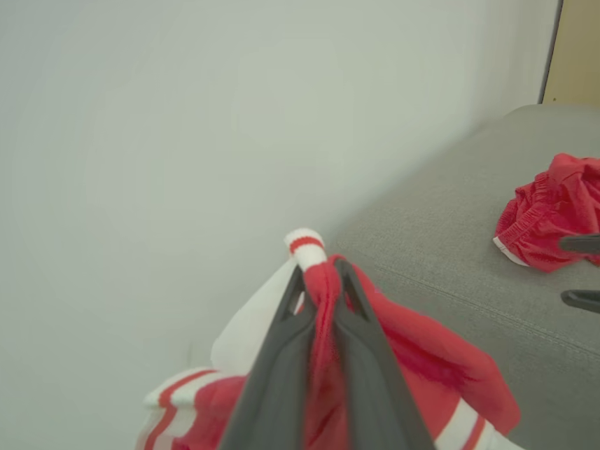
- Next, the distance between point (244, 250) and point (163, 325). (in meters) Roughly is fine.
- 0.15 meters
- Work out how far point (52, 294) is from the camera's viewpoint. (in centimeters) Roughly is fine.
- 37 centimeters
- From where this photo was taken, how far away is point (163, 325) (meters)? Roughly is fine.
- 0.48 meters
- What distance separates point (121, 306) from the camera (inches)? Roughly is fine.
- 17 inches
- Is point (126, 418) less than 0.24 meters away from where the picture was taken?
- no
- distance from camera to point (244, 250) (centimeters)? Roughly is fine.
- 54 centimeters
